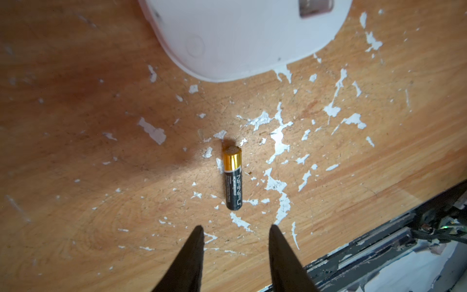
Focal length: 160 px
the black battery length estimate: 5.0 cm
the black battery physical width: 1.3 cm
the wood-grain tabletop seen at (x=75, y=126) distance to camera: 9.3 cm
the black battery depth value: 12.1 cm
